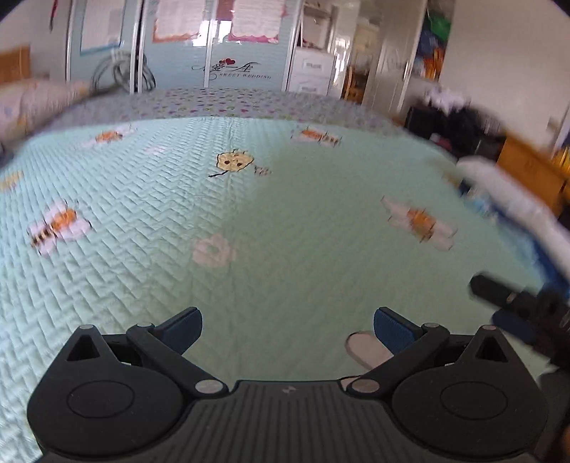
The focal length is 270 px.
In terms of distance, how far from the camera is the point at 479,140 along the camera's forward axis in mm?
1071

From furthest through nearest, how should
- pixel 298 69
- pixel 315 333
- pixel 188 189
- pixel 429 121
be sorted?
1. pixel 298 69
2. pixel 429 121
3. pixel 188 189
4. pixel 315 333

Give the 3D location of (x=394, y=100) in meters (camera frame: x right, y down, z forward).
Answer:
(1.081, -1.485, 2.289)

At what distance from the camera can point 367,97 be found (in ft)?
9.351

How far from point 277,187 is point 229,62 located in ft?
6.949

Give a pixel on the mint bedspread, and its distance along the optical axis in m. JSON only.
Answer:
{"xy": [249, 214], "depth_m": 0.352}

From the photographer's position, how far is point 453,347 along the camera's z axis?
78 millimetres

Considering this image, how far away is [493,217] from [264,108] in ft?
2.810

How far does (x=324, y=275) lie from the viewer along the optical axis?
0.284 meters

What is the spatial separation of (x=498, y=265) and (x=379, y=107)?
9.232 ft

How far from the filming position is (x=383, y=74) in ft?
7.915

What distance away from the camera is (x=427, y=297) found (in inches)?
11.01

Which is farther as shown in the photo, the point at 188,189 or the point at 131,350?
the point at 188,189

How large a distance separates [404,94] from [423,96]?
563mm

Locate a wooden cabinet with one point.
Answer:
(527, 167)

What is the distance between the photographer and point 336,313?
24.7 centimetres

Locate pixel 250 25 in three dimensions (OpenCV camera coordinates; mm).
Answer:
(-323, -1852, 1658)

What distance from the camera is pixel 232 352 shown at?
0.201 meters

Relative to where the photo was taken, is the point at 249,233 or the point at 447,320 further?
the point at 249,233
